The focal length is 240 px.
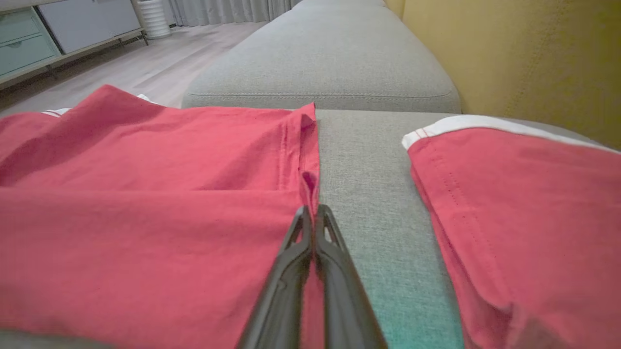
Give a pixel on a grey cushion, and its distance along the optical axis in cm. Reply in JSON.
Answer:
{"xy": [320, 58], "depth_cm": 47.0}

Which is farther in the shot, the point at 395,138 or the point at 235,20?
the point at 235,20

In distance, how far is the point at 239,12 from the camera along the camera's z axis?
3.002 metres

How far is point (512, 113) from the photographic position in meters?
0.361

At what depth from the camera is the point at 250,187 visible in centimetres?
16.0

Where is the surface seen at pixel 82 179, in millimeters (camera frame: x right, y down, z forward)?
(-171, -11, 173)

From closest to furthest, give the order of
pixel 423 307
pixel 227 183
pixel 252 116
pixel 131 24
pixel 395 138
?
pixel 423 307 < pixel 227 183 < pixel 395 138 < pixel 252 116 < pixel 131 24

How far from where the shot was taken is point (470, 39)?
443 millimetres

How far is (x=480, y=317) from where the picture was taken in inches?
3.60

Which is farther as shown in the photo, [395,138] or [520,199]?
[395,138]

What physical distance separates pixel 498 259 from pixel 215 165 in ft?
0.581

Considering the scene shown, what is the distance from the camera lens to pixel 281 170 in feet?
0.551

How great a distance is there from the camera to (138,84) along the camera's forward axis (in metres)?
1.518

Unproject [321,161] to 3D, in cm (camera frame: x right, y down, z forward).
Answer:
(0.8, -2.6, 19.0)

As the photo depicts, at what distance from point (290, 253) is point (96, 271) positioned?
107 millimetres

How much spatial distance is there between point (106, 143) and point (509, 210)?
0.299m

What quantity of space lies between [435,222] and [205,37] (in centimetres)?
315.9

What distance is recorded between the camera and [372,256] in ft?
0.423
